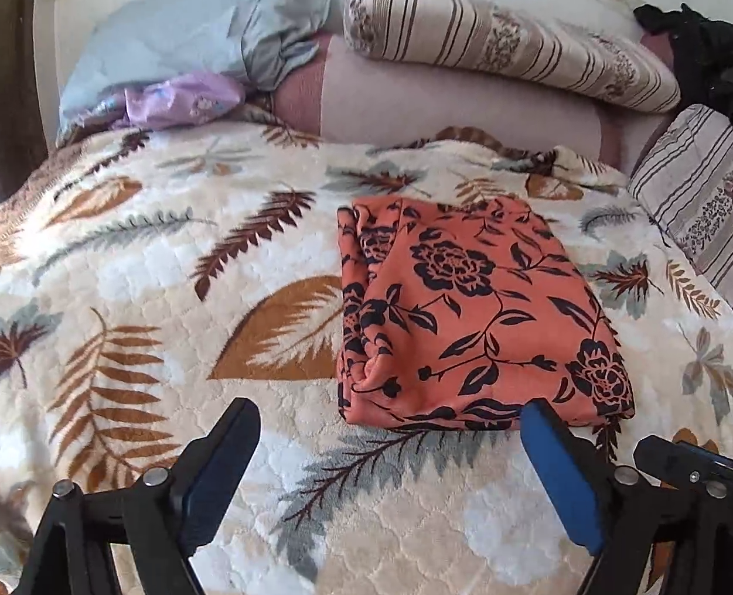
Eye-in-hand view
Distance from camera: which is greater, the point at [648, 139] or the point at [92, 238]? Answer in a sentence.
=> Measured from the camera, the farther of the point at [648, 139] and the point at [92, 238] is the point at [648, 139].
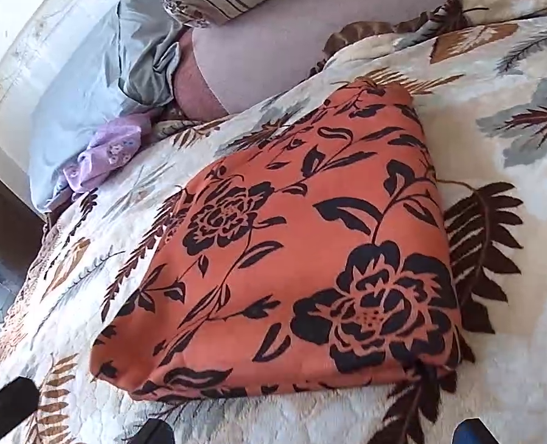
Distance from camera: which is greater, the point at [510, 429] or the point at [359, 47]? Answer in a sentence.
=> Measured from the camera, the farther of the point at [510, 429] and the point at [359, 47] is the point at [359, 47].
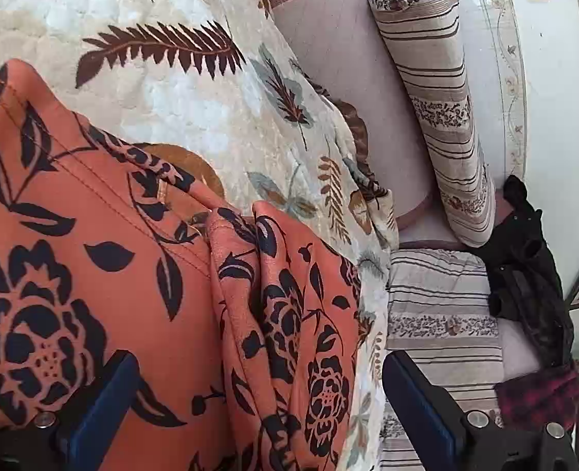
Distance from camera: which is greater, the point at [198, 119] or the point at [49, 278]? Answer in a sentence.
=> Measured from the camera, the farther of the point at [198, 119] and the point at [49, 278] is the point at [198, 119].
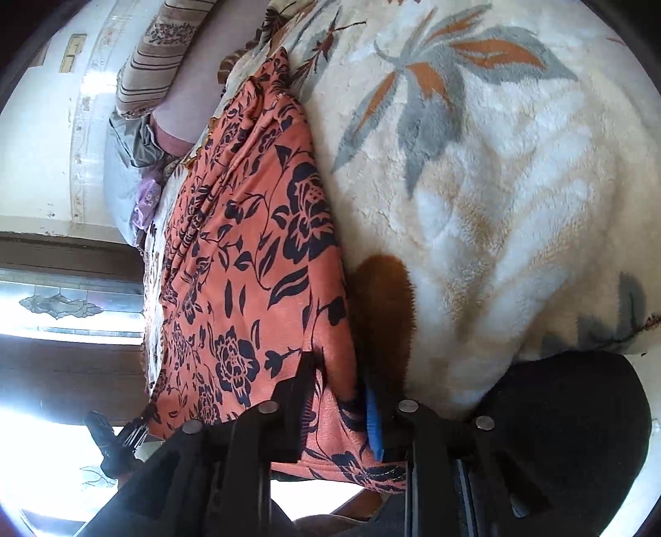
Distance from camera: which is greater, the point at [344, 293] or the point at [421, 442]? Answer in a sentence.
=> Measured from the camera, the farther of the point at [344, 293] and the point at [421, 442] is the point at [344, 293].
